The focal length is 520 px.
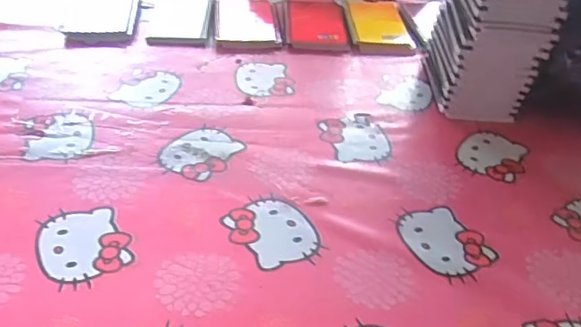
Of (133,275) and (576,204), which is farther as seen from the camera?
(576,204)

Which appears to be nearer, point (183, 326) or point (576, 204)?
point (183, 326)

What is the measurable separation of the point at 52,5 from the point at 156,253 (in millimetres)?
507

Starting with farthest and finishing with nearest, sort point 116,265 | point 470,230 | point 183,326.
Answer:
point 470,230 > point 116,265 > point 183,326

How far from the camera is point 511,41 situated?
583 mm

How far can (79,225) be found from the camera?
0.46 m

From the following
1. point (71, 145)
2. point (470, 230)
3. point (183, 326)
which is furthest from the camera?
point (71, 145)

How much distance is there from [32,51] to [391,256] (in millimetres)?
536

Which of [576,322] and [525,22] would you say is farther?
[525,22]

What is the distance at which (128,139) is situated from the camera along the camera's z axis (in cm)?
55.8

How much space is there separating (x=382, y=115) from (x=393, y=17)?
0.799 feet

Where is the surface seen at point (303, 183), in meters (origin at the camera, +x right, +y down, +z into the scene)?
(0.013, 0.021, 0.524)

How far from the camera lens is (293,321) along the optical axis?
1.327 ft

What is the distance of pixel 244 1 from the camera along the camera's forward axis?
0.81 meters

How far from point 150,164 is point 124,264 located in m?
0.12

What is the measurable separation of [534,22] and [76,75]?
0.54 meters

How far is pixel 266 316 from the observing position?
406 millimetres

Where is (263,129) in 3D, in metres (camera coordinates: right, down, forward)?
(-0.031, -0.038, 0.587)

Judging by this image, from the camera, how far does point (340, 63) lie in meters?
0.71

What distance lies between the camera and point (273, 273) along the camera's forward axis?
438mm

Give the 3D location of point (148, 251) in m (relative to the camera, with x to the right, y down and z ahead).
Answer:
(-0.122, 0.076, 0.446)

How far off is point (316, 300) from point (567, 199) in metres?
0.30

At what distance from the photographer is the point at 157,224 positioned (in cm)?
46.8
